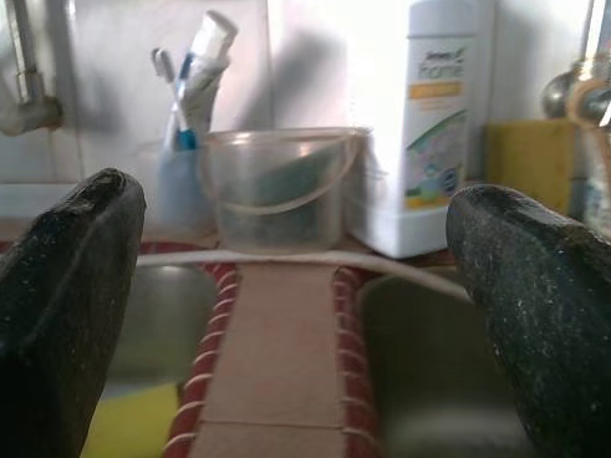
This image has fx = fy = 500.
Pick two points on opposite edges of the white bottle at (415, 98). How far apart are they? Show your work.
Physical size ≈ 8.8 cm
Opposite edges: (349, 93), (466, 103)
Apparent size = sqrt((466 - 349)^2 + (103 - 93)^2) = 117 px
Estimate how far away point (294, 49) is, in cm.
45.0
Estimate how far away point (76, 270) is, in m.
0.065
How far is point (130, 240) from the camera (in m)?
0.091
